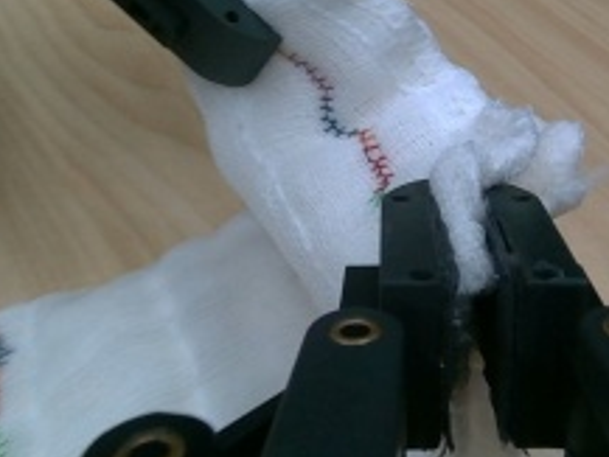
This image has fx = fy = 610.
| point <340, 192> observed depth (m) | 0.122 |
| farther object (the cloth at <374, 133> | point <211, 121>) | point <211, 121> |
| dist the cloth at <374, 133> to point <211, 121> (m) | 0.043 |
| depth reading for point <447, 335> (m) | 0.079 |
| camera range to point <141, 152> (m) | 0.267 |
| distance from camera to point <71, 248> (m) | 0.241 |
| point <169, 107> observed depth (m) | 0.282 |
